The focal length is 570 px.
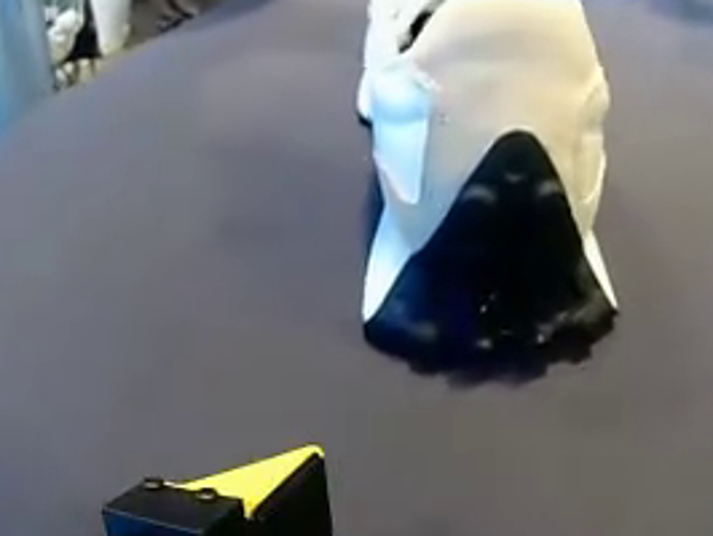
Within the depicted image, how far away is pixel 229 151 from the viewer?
325mm

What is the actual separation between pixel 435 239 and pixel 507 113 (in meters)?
0.04

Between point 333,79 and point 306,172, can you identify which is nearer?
point 306,172

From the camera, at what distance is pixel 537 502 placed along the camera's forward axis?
0.15 metres

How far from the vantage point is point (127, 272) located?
251 millimetres

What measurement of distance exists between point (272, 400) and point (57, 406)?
9.2 centimetres

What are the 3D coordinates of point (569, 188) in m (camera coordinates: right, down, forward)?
(0.059, -0.022, 0.148)

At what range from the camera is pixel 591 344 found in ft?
0.63

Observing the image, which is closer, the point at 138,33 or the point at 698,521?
the point at 698,521

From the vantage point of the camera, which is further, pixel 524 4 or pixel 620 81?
pixel 620 81

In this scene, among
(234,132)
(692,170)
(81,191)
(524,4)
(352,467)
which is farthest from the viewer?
(234,132)

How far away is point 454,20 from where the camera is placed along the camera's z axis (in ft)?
0.46

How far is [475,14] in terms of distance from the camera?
137 mm

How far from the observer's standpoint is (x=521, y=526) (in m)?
0.14

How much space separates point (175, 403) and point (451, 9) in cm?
15.8

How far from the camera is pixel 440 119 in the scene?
147mm

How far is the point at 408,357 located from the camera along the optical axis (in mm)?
198

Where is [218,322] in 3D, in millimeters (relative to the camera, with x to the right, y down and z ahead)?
(-56, 21, 221)

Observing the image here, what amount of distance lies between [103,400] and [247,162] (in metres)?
0.16

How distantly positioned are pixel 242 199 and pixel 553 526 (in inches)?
8.31

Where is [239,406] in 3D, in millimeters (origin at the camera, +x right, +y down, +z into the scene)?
(-42, 47, 191)

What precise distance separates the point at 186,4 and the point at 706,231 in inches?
125.07

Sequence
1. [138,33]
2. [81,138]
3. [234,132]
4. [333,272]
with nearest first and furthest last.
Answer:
1. [333,272]
2. [234,132]
3. [81,138]
4. [138,33]
